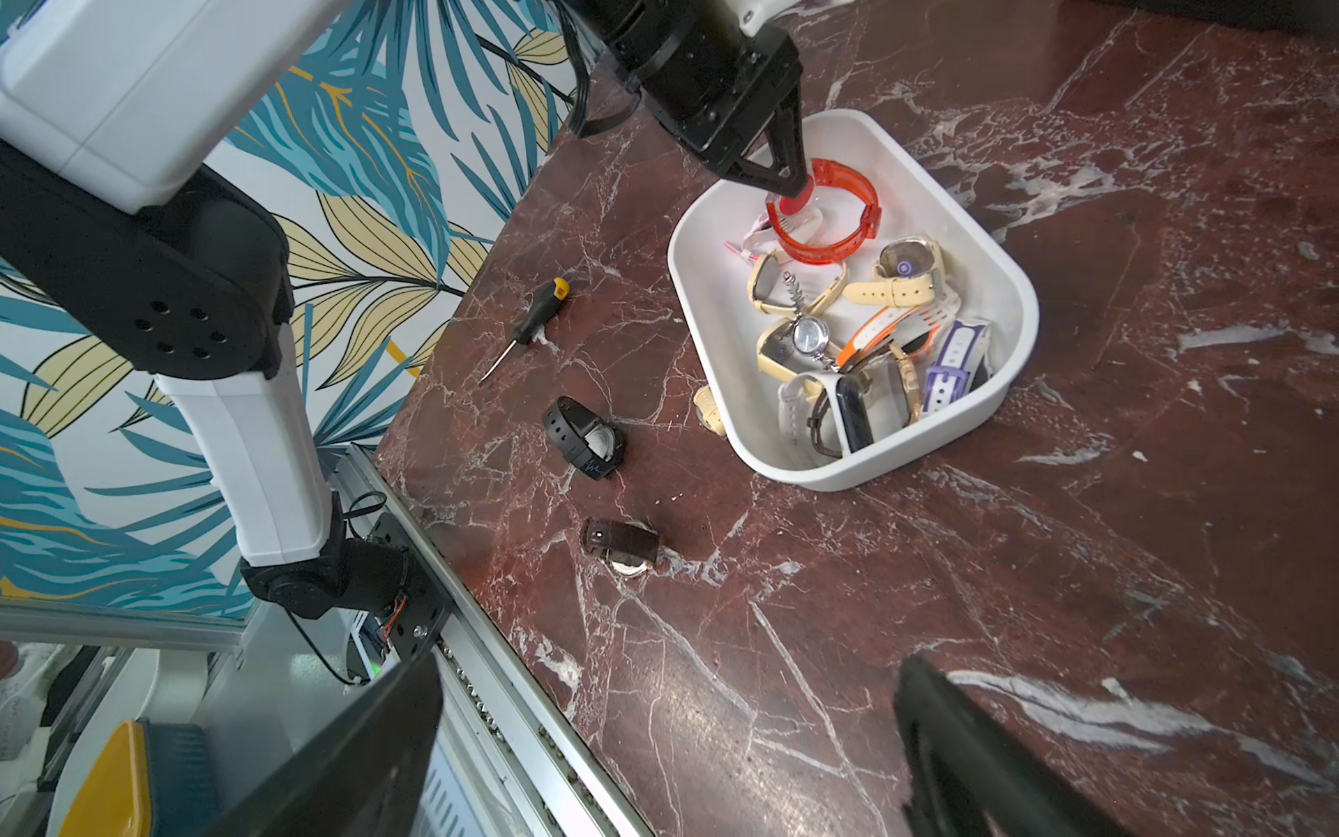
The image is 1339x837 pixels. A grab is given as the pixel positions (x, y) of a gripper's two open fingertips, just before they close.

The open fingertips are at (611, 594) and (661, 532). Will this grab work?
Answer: No

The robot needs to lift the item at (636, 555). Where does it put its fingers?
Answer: [[619, 578], [626, 512]]

